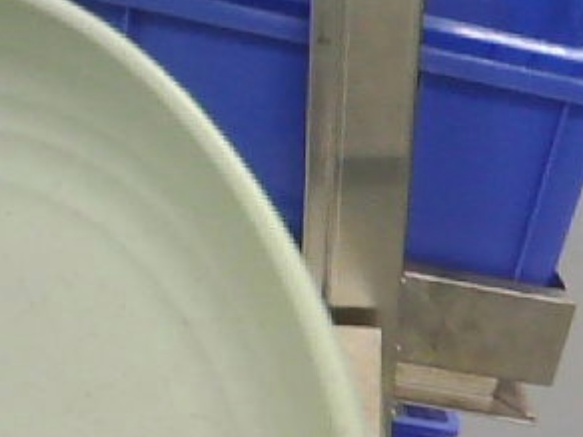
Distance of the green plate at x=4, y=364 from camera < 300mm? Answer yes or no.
Yes
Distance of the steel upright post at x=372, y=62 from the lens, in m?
Around 0.575m
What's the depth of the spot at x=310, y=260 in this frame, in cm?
Around 61.7cm
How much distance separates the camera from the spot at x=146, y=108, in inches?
Around 5.5in
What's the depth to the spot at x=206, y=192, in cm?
Around 13.8cm
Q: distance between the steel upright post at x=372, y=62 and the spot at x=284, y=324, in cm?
Around 45.6cm
